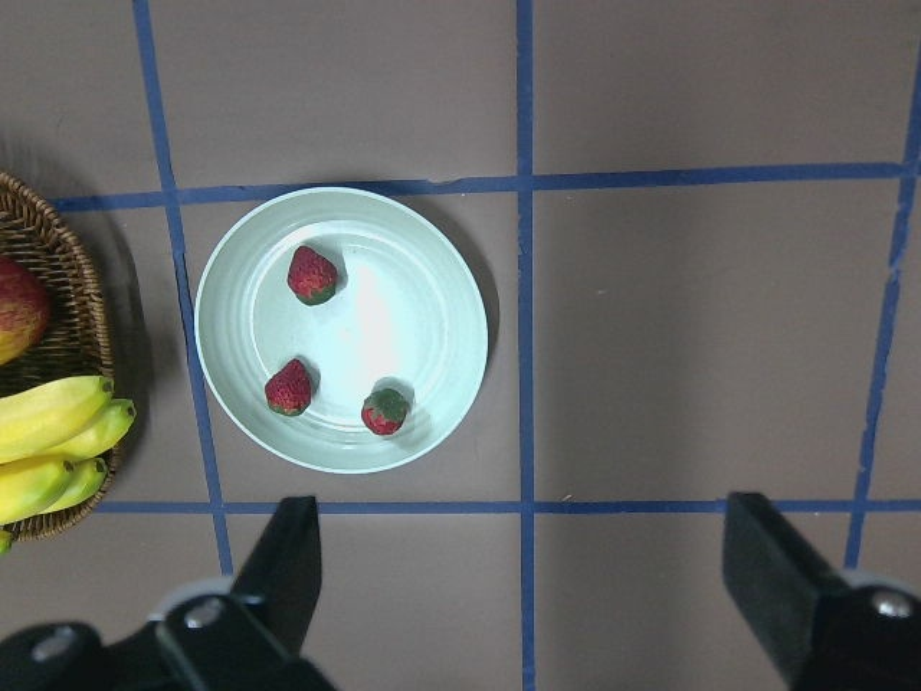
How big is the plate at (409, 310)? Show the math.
True size: about 19.7 cm
Edge pixels: (194, 330), (487, 330)
Apparent size = 487 - 194 = 293 px
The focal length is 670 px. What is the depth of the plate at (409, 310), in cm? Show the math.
Depth = focal length * true size / apparent size = 670 * 19.7 / 293 = 45.0 cm
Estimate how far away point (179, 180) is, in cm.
45.0
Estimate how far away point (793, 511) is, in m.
0.489
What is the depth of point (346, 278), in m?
0.456
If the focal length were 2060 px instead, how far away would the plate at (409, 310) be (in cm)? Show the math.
Depth = focal length * true size / apparent size = 2060 * 19.7 / 293 = 138.5 cm
